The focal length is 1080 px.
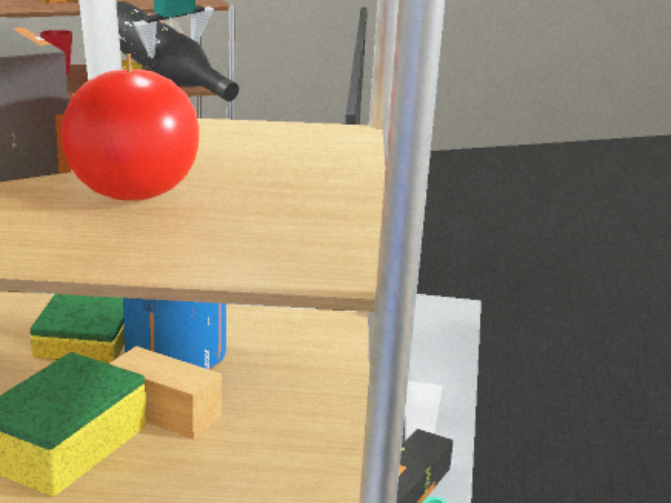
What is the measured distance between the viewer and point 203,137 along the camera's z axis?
30.09 inches

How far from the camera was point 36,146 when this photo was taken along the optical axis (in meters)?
0.662

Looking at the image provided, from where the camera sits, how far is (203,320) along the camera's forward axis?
2.425 feet

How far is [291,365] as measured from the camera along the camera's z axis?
30.67 inches

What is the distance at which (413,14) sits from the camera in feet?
1.528

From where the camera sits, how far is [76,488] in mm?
621

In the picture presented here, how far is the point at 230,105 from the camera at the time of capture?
241.8 centimetres

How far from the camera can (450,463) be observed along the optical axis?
4.006 ft

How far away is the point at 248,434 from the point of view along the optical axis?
68.9 cm
